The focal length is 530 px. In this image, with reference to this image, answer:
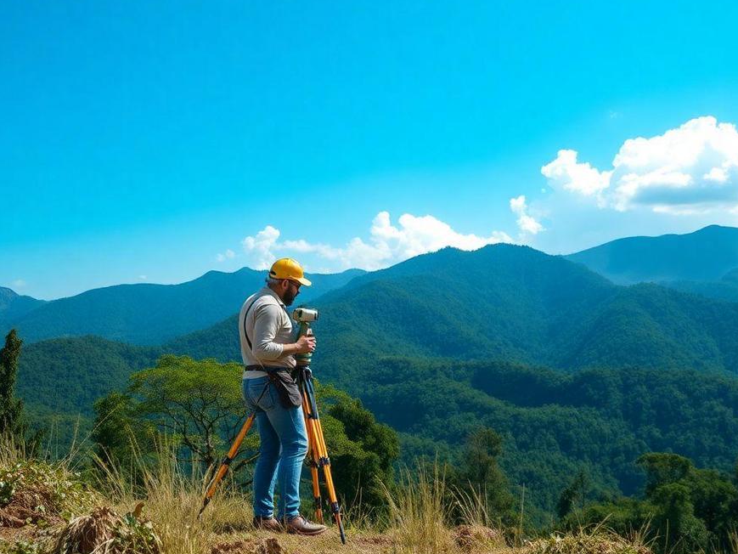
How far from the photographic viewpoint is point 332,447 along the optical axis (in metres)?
19.6

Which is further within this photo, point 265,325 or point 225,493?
point 225,493

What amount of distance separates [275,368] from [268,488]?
36.7 inches

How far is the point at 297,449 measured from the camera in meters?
4.00

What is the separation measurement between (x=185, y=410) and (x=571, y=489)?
114 ft

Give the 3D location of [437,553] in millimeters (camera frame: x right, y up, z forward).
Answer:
(435, -1740, 3321)

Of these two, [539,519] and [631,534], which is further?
[539,519]

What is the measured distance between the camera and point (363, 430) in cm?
2735

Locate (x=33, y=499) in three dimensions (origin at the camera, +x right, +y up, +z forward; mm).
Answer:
(-2202, -1468, 3638)

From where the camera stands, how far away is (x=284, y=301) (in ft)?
13.7

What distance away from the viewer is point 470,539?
3.81 metres

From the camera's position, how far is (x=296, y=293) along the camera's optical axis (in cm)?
427

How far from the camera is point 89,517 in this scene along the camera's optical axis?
2684mm

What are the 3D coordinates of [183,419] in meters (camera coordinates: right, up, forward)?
(-6.09, -4.73, 17.97)

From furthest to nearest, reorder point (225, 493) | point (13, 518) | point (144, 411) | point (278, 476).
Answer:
point (144, 411), point (225, 493), point (278, 476), point (13, 518)

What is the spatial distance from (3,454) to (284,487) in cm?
222

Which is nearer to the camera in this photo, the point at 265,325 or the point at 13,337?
the point at 265,325

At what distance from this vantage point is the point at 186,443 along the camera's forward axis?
16434 millimetres

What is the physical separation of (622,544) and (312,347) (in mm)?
2386

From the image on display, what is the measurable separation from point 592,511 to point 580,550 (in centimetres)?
3339

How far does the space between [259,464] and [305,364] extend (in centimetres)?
82

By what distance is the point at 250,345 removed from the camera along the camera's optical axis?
3.92m

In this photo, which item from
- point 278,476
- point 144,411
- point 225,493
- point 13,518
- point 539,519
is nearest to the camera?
point 13,518
